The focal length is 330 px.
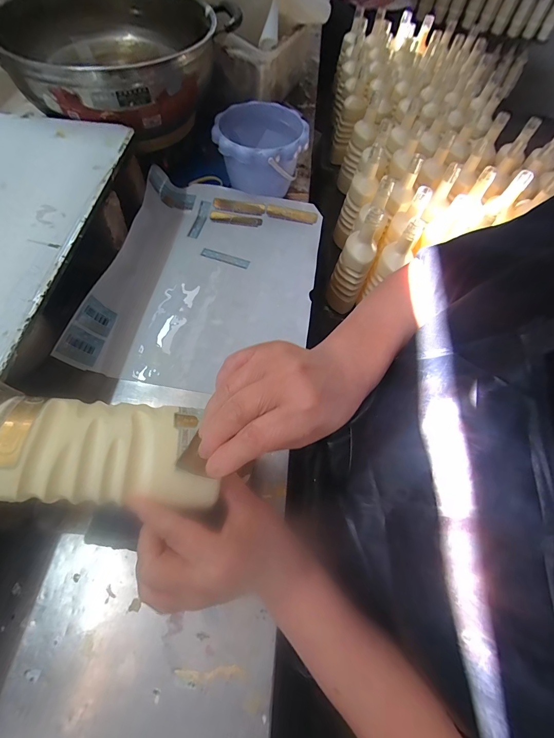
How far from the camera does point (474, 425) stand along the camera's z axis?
22.3 centimetres

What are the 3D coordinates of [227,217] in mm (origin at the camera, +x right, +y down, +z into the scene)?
(-88, -271, 588)

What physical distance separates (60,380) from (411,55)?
4.848ft

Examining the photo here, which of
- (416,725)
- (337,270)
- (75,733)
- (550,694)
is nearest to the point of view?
(550,694)

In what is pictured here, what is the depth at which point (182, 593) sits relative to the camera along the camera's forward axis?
0.238 m

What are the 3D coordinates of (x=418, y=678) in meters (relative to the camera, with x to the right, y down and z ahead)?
(0.106, 0.232, 0.246)

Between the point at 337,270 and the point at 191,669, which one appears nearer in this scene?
the point at 191,669

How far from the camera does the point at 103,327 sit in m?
0.461

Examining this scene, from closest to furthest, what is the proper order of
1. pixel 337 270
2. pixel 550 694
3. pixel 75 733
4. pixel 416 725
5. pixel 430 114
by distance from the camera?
pixel 550 694, pixel 416 725, pixel 75 733, pixel 337 270, pixel 430 114

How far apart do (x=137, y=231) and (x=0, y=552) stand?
17.45 inches

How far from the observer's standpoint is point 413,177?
76.2cm

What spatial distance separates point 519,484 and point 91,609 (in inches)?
15.63

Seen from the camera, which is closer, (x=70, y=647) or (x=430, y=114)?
(x=70, y=647)

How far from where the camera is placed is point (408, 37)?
1125 millimetres

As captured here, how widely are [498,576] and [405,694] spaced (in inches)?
5.41

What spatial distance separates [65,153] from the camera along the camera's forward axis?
1.445ft

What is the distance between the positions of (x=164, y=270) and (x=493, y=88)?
1.208m

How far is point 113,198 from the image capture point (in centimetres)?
43.6

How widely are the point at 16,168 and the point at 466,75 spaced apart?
1.298 metres

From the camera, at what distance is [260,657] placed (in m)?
0.317

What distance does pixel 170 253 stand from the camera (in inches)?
21.41

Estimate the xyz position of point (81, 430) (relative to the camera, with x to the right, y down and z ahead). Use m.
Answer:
(-0.150, 0.048, 0.252)

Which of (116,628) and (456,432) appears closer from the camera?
(456,432)
